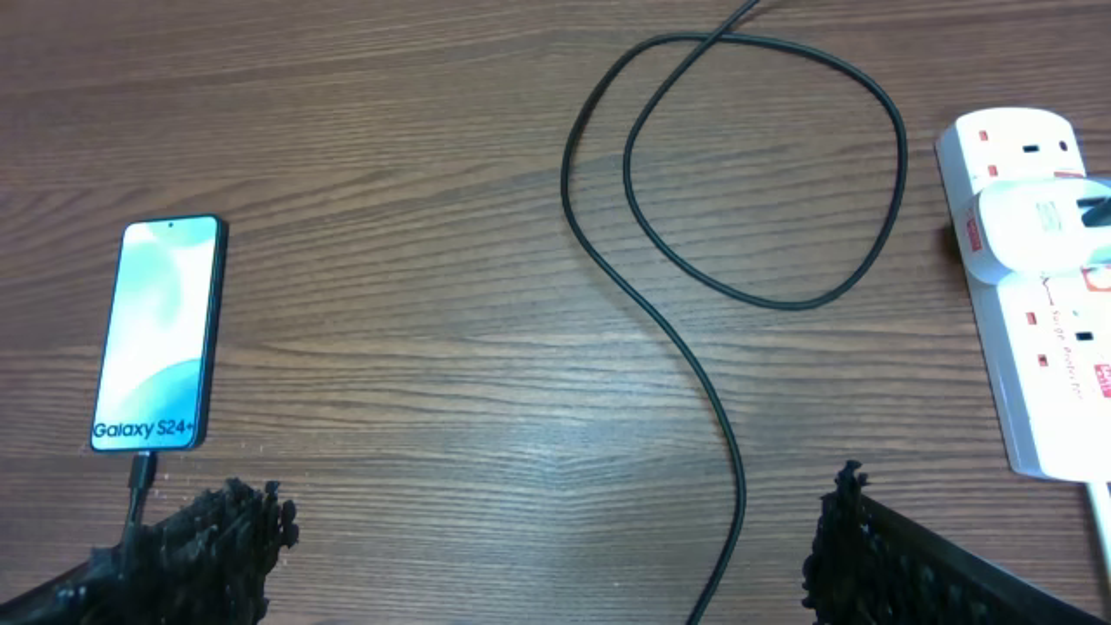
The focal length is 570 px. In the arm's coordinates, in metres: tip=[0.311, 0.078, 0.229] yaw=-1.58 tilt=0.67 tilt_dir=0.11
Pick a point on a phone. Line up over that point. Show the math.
Phone: pixel (160, 344)
Spot straight below the gripper: (592, 467)
Error right in the picture ≈ -0.283 m
Error up in the picture ≈ 0.074 m
Picture right, in the arm's axes = (cos(yaw), sin(yaw)) = (cos(-1.58), sin(-1.58)) = (-0.009, -1.000)
Picture up, in the arm's axes = (-sin(yaw), cos(yaw)) = (1.000, -0.009)
Move = error right * picture right + error up * picture up = -0.283 * (-0.009, -1.000) + 0.074 * (1.000, -0.009) = (0.077, 0.282) m
New position = tip + move = (0.311, 0.078) + (0.077, 0.282) = (0.388, 0.360) m
Length of the move = sqrt(0.077^2 + 0.282^2) = 0.292 m
Lined up before moving (within 0.02 m)? 0.292 >= 0.02, so no
